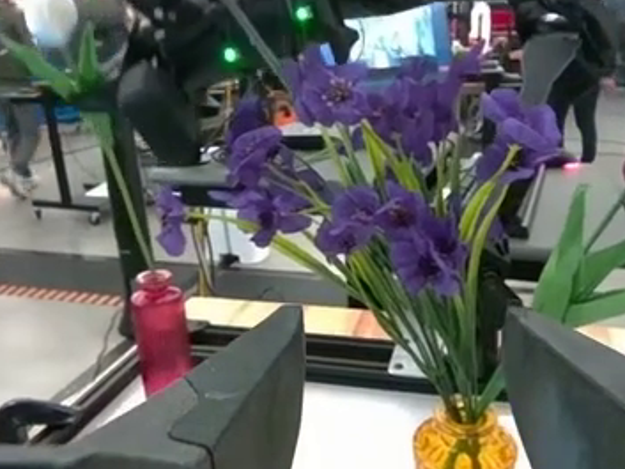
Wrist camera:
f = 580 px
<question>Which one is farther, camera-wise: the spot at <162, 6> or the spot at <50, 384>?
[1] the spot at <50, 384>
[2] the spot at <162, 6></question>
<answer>[1]</answer>
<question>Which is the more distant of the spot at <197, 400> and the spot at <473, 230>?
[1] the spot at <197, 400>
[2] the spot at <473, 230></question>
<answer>[2]</answer>
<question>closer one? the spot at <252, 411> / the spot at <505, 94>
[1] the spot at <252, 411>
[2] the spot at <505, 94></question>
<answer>[1]</answer>
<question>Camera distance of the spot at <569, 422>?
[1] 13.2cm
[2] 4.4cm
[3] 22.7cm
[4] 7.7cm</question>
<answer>[4]</answer>
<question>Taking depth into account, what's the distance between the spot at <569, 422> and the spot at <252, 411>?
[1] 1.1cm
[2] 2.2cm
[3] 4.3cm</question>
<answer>[3]</answer>
